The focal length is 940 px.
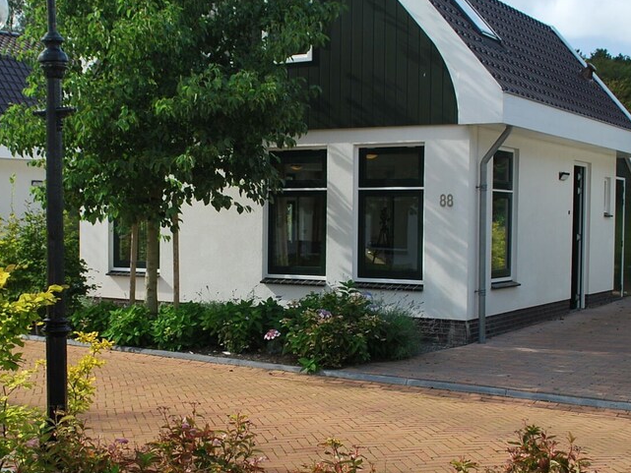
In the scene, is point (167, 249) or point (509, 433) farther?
point (167, 249)

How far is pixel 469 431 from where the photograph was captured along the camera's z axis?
815 centimetres

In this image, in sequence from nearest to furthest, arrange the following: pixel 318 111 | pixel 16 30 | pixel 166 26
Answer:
pixel 166 26 → pixel 318 111 → pixel 16 30

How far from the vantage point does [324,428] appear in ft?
26.6

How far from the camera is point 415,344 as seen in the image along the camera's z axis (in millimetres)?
11718

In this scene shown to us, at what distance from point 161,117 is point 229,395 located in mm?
3768

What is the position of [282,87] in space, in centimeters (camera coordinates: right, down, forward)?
(-42, -184, 1159)

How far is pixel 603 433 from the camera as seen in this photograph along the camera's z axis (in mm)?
8281

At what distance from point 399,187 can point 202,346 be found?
3.51 metres

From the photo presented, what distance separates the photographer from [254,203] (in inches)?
551

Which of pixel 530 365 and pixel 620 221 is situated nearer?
pixel 530 365

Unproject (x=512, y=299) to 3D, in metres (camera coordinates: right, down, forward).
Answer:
(2.89, 0.93, 14.28)

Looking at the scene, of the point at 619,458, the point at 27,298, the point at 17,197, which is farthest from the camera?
the point at 17,197

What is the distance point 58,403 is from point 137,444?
77.4 inches

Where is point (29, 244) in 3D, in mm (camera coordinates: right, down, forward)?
(-4567, 125, 14655)

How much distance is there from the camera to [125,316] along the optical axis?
12825 mm

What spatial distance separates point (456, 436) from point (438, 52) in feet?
20.8

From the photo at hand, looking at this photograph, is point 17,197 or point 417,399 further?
point 17,197

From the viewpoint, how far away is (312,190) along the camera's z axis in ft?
45.0

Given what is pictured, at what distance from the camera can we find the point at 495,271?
45.4ft

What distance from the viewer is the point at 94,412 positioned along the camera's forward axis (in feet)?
27.9

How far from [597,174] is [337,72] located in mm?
6907

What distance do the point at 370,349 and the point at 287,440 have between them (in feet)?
13.1
